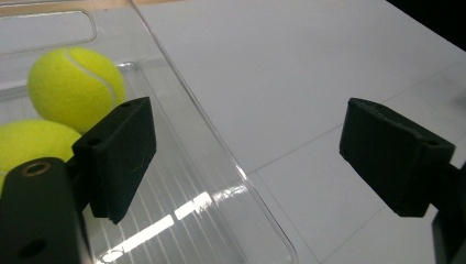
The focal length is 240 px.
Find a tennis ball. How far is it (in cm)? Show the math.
Location: (75, 79)
Edge pixels: (39, 114), (106, 58)
Apparent span = √((106 − 39)² + (114 − 58)²) = 87 px
Real span ≈ 6.3 cm
Distance = focal length × real span ÷ apparent span = 240 × 6.3 ÷ 87 = 17.4 cm
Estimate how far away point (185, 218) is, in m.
0.186
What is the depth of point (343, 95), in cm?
32.0
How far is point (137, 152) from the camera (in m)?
0.087
